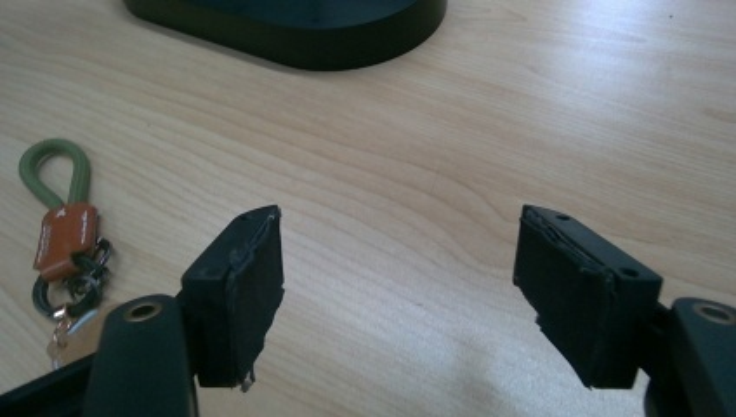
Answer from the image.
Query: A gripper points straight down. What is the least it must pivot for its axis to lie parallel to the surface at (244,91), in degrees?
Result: 90 degrees
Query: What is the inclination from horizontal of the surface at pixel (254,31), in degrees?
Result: 86 degrees
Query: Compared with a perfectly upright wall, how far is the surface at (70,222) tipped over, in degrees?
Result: 79 degrees
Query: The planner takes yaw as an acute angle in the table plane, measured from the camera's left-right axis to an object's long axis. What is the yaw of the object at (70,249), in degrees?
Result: 57 degrees
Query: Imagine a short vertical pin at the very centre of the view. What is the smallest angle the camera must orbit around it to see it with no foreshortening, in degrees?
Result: 56 degrees
